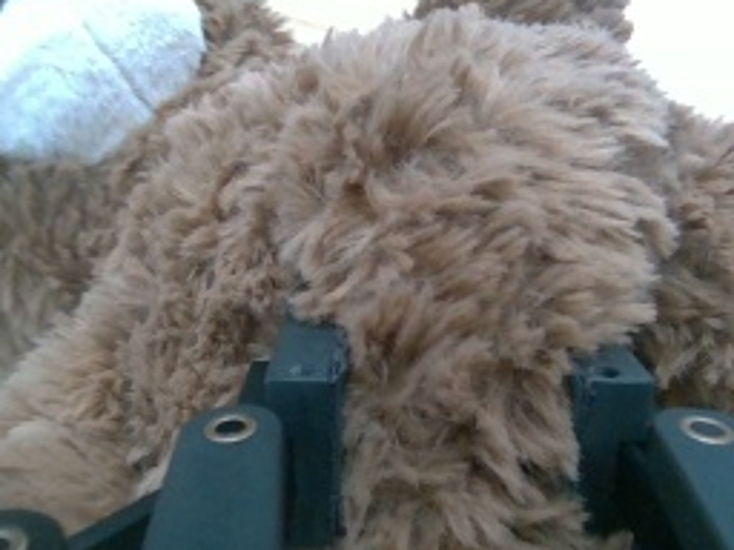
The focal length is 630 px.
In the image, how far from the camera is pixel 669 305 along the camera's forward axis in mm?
95

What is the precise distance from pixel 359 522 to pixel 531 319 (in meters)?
0.035

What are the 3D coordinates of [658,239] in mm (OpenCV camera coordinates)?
(41, -5, 87)

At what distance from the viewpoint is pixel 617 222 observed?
8.5 centimetres

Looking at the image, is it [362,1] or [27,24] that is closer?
[27,24]

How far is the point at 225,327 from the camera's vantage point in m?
0.098

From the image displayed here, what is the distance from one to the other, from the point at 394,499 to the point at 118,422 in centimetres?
5.6

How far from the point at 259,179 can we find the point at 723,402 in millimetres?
80

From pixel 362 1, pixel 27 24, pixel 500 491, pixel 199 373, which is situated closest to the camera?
pixel 500 491

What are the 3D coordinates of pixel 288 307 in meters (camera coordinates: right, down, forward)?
(-0.011, 0.005, 0.091)

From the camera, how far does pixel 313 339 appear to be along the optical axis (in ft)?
0.275

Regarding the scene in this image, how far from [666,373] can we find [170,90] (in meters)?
0.147

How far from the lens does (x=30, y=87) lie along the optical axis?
0.165 m

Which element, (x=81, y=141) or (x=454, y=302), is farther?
(x=81, y=141)

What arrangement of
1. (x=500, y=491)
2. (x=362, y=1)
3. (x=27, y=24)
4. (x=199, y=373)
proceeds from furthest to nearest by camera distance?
(x=362, y=1)
(x=27, y=24)
(x=199, y=373)
(x=500, y=491)

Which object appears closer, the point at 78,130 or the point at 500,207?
the point at 500,207

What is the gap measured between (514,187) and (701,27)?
32.1 cm

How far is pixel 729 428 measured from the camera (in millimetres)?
71

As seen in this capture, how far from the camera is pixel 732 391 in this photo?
0.303ft

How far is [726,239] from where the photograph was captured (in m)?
0.094

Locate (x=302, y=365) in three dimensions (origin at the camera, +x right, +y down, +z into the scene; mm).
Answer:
(-8, 11, 78)

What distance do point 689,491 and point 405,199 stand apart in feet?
0.163

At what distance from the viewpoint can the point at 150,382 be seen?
106 mm
